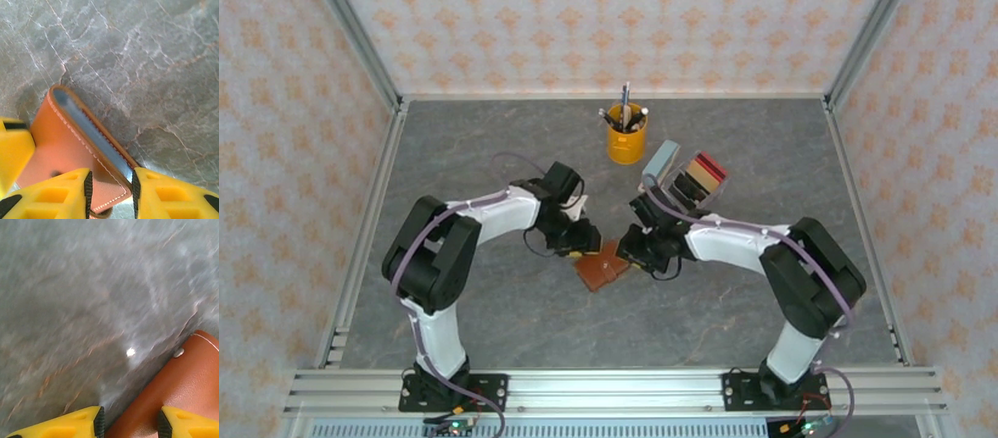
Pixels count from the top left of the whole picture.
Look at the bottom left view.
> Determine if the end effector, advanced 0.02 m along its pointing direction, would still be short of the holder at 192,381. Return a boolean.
false
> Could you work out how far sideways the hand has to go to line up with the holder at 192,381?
right by 1.2 in
